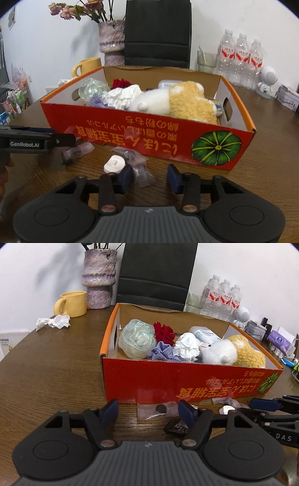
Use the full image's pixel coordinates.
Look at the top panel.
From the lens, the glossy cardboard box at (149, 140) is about 17 centimeters away.
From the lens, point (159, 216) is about 5 centimeters away.
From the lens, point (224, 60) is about 43 centimeters away.
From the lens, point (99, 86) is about 27 centimeters away.
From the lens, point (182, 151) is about 17 centimeters away.
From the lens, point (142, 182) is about 15 centimeters away.
